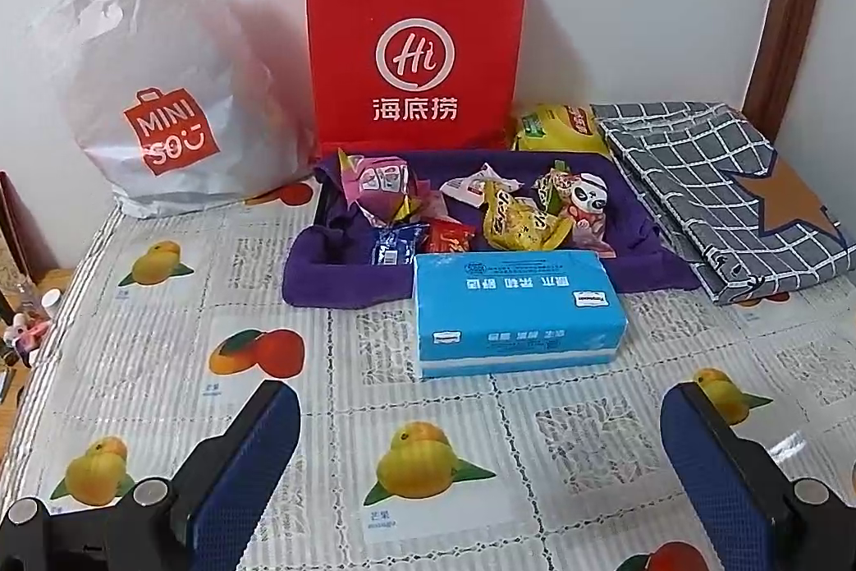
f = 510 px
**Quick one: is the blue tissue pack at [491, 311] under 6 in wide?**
yes

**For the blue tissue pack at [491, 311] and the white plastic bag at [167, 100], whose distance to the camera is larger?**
the white plastic bag

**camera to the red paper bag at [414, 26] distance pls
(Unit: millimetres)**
approx. 492 mm

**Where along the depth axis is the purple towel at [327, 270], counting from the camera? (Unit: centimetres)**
approx. 41.3 cm

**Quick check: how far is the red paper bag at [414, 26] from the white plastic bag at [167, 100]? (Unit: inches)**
approx. 10.7 in

